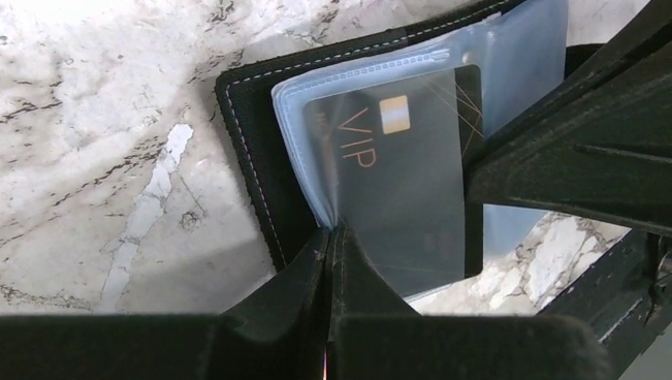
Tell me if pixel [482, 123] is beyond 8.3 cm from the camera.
yes

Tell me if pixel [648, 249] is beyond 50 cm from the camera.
no

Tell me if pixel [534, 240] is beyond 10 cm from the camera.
yes

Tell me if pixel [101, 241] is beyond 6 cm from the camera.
yes

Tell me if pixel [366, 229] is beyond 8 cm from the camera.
yes

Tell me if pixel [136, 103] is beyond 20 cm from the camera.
no

